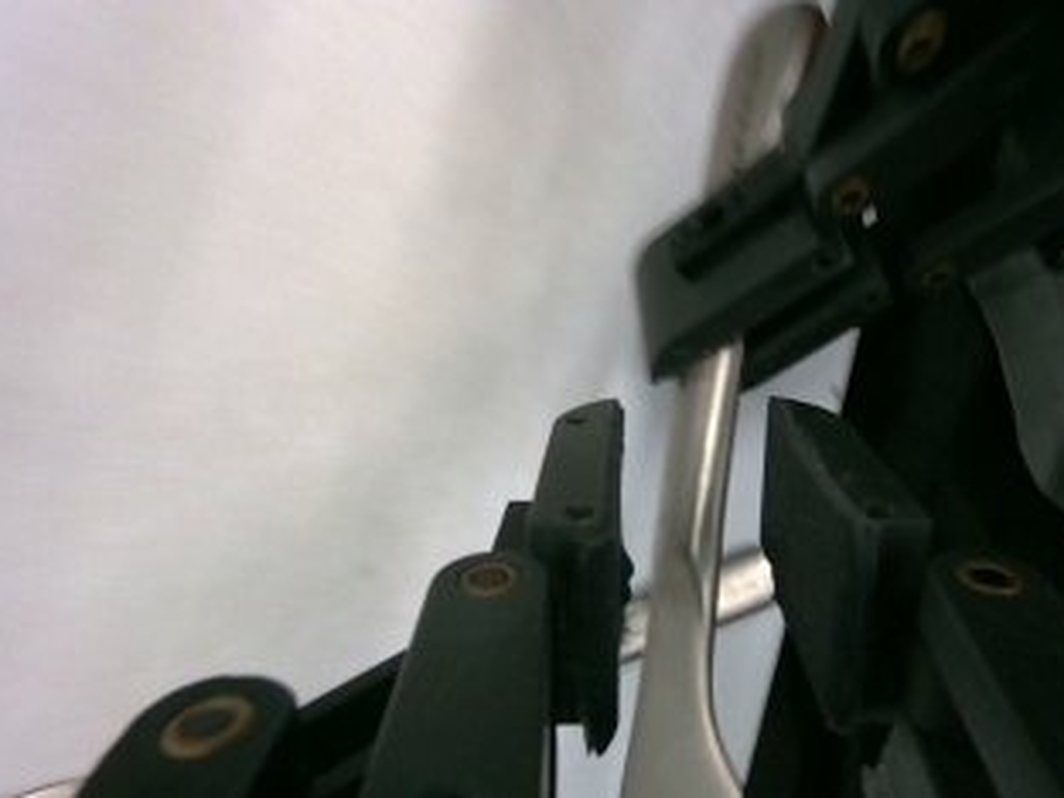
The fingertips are 45 millimetres off the table.
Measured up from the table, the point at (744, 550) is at 0 millimetres.
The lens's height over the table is 153 millimetres.
